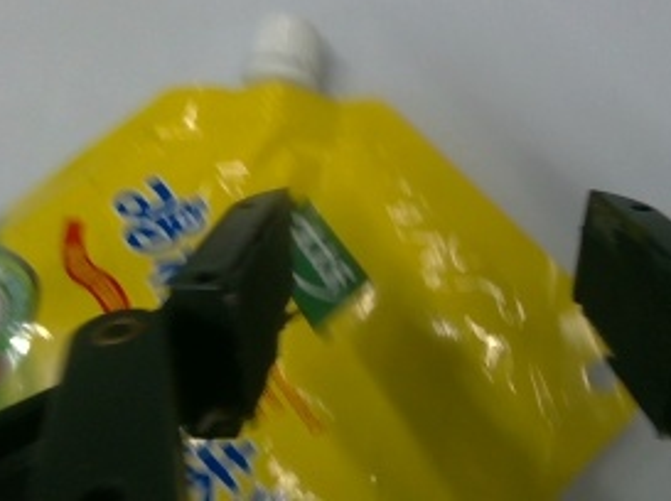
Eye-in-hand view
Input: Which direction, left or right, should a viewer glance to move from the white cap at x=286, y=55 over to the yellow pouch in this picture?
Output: right
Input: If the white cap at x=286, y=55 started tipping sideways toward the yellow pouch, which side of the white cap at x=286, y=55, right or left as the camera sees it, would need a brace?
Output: right
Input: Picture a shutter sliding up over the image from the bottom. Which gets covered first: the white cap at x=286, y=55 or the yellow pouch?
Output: the yellow pouch
